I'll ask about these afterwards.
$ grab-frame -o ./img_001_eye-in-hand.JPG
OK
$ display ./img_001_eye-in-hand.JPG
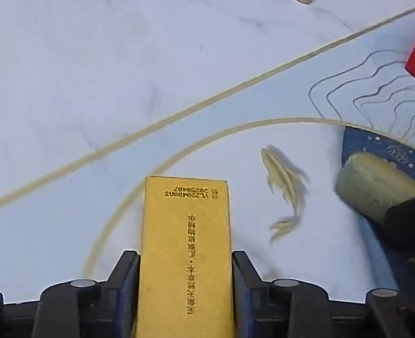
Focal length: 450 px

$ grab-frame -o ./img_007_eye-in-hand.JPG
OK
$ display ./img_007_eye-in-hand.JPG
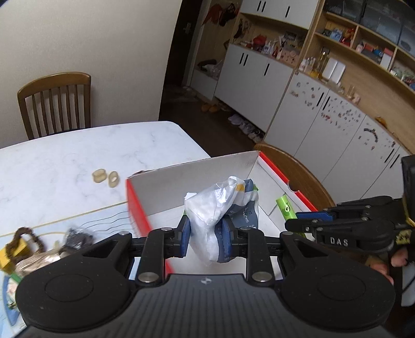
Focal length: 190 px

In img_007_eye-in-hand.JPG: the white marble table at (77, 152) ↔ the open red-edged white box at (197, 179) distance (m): 0.323
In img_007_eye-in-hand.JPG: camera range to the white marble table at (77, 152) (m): 0.415
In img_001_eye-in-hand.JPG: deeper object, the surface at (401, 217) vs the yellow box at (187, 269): surface at (401, 217)
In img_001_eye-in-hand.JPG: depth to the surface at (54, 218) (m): 0.180
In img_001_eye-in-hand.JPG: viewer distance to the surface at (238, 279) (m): 0.128
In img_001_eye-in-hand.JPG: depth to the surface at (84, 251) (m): 0.174
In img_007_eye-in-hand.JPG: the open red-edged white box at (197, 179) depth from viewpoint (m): 0.353
